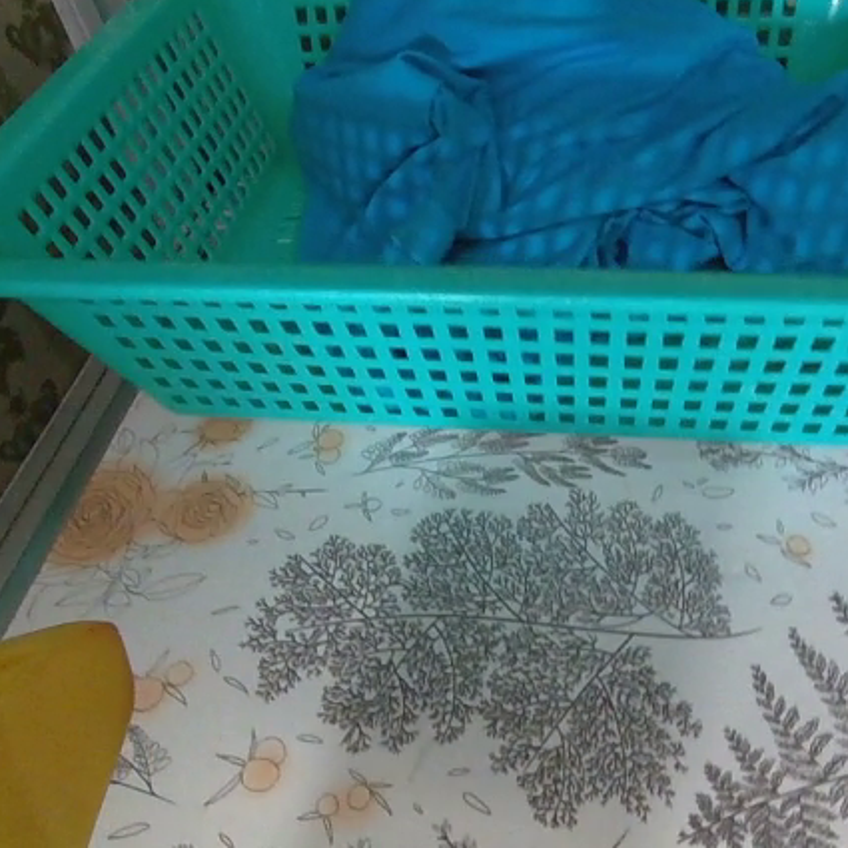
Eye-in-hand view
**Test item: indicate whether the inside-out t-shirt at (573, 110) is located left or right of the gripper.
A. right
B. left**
A. right

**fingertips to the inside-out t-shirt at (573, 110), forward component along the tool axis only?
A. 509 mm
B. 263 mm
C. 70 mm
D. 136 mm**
B. 263 mm

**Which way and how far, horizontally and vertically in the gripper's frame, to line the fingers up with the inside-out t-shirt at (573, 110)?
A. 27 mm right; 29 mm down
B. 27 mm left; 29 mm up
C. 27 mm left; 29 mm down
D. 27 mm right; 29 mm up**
D. 27 mm right; 29 mm up

